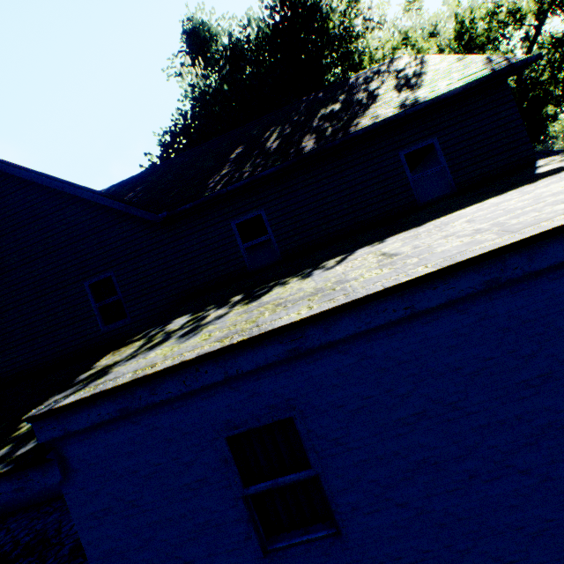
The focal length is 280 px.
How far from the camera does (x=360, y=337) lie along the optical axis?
3.00 meters

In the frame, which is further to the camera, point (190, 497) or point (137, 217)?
point (137, 217)

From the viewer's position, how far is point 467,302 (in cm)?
288

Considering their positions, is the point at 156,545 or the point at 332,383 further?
the point at 156,545

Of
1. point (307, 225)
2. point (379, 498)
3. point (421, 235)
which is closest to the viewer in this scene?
point (379, 498)

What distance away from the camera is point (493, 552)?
2.94 metres

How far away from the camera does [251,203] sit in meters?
8.12

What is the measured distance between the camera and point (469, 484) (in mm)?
2938

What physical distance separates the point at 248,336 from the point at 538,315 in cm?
292

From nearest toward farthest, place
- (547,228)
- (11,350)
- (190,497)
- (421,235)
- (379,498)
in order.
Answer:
(547,228) → (379,498) → (190,497) → (421,235) → (11,350)

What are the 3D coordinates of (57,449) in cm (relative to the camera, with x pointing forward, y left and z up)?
(344, 273, -205)

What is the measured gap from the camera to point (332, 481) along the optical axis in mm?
3090

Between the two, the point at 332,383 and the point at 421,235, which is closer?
the point at 332,383

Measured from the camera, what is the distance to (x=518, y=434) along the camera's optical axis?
2.87 m

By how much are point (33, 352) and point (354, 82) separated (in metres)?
15.4

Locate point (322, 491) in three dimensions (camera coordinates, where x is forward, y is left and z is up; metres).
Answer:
(3.15, -0.45, -2.34)

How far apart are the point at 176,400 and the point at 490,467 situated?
11.2ft

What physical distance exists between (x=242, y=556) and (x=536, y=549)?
3.10 meters

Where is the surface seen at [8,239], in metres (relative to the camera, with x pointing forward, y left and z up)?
(8.98, 8.72, 1.36)

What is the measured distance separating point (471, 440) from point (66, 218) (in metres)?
11.0

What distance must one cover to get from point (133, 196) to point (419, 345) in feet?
37.6

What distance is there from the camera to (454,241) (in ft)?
11.2

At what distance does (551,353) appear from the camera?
9.22ft
